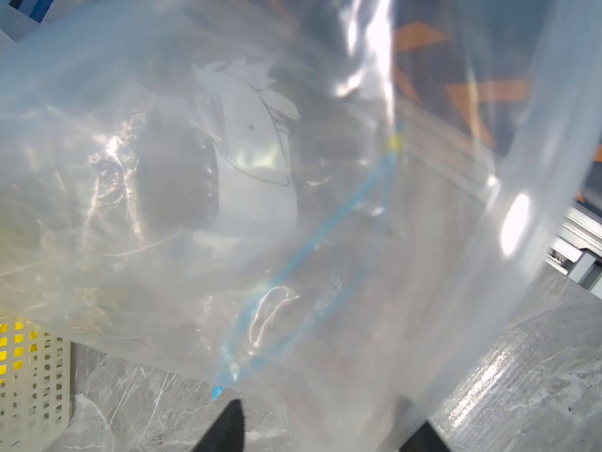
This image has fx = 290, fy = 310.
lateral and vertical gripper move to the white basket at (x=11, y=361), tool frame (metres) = 0.266 to the left / 0.100 down
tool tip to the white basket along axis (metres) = 0.115
